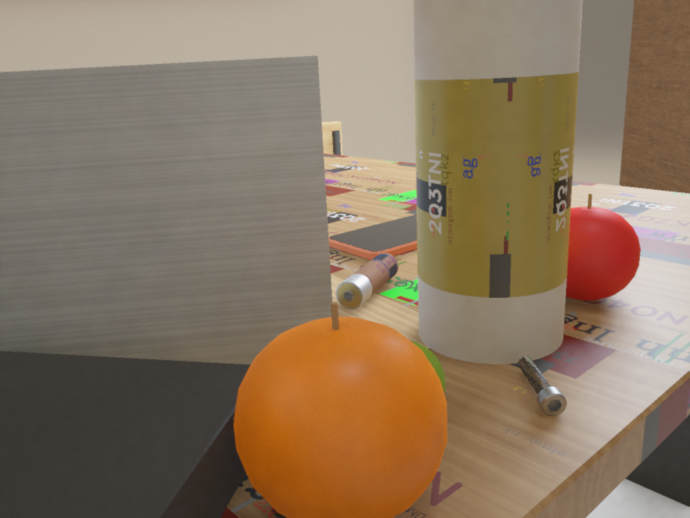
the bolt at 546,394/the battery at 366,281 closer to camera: The bolt.
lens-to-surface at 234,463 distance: 10.2 inches.
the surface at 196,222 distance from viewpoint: 13.3 inches.
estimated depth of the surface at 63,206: 12.9 inches.
